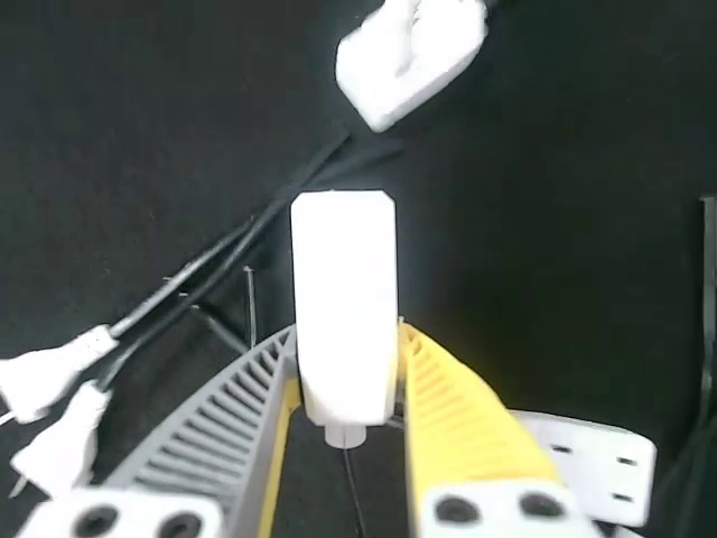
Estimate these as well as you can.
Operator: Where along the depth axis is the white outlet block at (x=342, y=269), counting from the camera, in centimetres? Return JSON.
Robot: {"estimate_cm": 10.7}
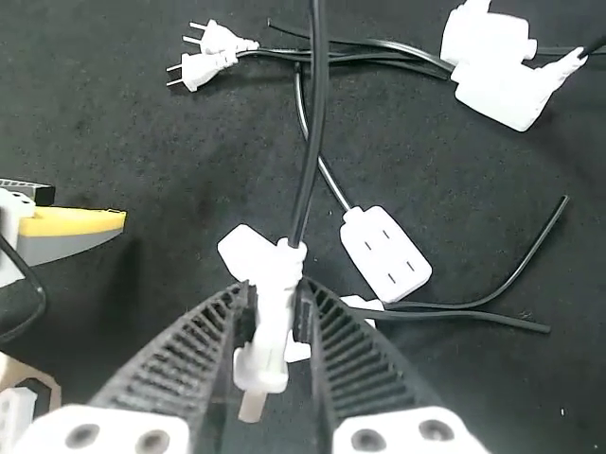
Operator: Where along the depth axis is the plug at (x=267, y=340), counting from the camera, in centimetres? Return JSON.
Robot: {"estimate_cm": 12.8}
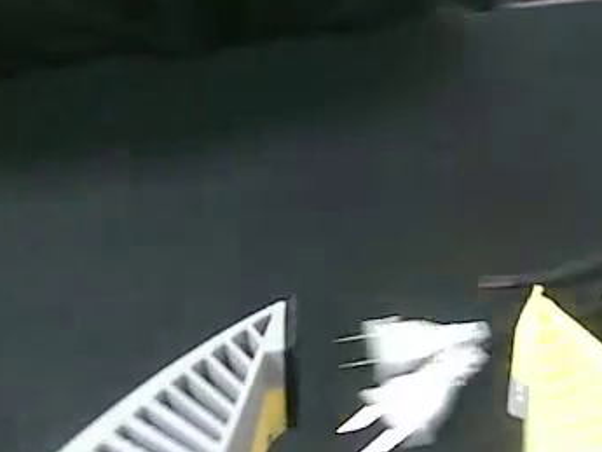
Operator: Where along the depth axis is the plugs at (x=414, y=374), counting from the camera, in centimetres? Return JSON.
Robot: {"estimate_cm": 29.6}
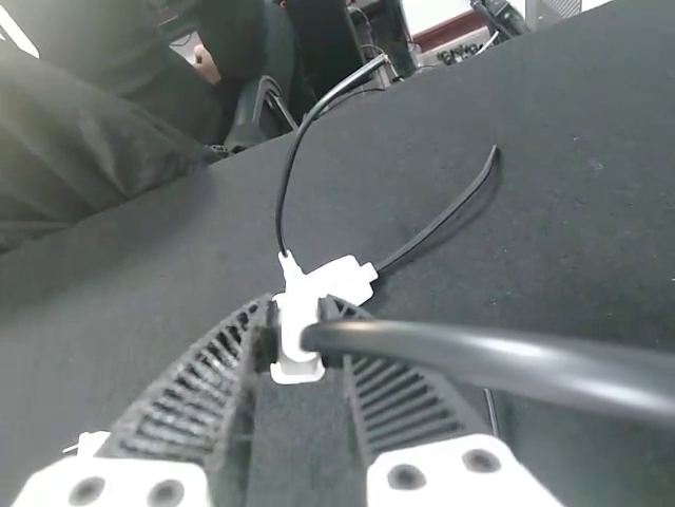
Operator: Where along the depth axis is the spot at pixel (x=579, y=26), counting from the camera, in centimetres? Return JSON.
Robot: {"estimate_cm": 37.4}
